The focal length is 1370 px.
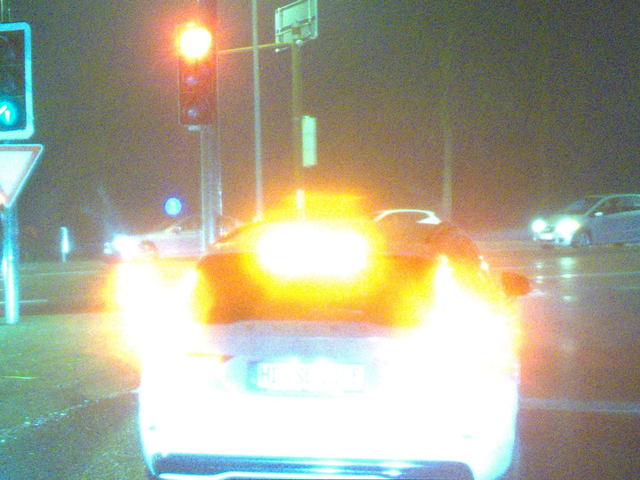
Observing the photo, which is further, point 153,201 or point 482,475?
point 153,201

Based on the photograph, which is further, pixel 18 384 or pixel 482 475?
pixel 18 384

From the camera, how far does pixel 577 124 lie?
64595 mm

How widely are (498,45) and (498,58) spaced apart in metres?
0.61

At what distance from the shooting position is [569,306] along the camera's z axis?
19625 millimetres

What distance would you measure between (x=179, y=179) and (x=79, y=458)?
142 ft

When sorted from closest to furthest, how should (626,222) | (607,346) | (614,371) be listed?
(614,371)
(607,346)
(626,222)

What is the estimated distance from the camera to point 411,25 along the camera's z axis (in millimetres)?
52613

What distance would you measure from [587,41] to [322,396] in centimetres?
6234

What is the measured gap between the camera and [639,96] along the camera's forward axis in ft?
185

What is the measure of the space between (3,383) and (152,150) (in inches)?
1945

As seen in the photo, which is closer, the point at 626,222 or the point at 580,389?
the point at 580,389

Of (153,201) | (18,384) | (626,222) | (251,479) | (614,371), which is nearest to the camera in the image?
(251,479)

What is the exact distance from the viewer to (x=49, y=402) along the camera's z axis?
10.2m

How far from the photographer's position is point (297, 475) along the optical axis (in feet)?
19.3

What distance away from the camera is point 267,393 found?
5960 mm

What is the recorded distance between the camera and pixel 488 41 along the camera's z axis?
51.7 m

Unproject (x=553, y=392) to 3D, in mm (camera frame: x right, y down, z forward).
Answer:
(1918, 1245, 11248)

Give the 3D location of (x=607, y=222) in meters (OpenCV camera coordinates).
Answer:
(8.06, -0.50, 38.46)

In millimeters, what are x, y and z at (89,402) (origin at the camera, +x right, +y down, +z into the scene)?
(-1755, 1229, 10456)

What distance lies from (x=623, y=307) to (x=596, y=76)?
48.8m

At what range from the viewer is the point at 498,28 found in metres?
52.1

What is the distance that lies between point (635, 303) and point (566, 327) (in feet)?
13.2
